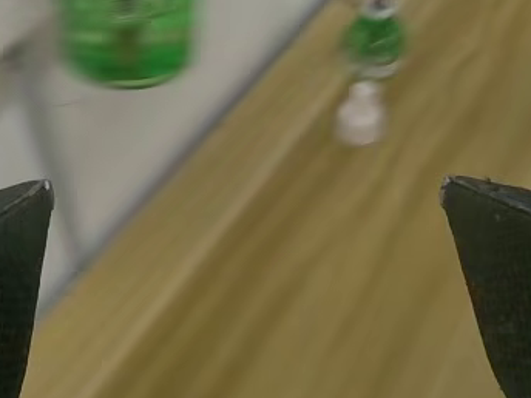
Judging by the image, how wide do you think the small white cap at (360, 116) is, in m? 0.032 m or so.
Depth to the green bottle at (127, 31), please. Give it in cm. Its depth is about 18.4 cm.
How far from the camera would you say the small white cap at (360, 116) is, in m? 0.424 m or so.
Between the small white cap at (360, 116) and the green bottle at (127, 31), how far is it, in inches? ~10.8 in
